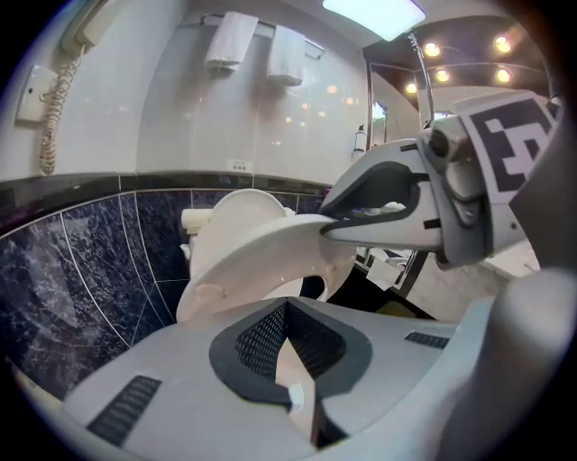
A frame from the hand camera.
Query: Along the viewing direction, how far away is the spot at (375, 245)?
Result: Approximately 3.8in.
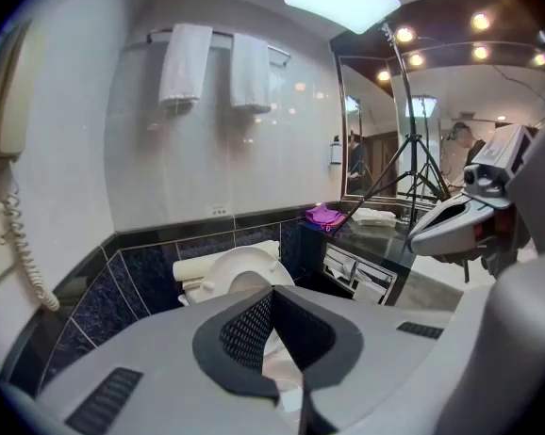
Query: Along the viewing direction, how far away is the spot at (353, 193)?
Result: Approximately 35.1in.
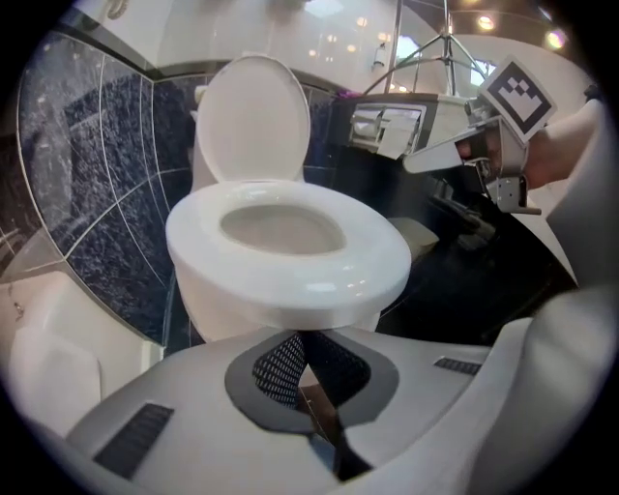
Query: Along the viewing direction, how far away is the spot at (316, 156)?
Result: Approximately 28.5in.
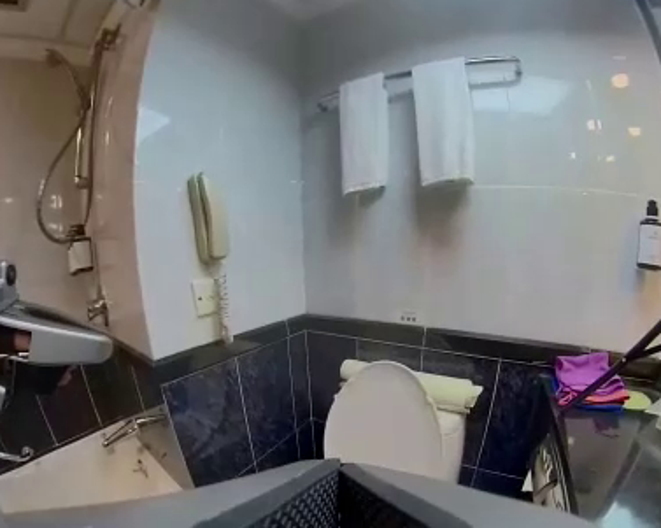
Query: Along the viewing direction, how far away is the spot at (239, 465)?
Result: Approximately 26.6in.
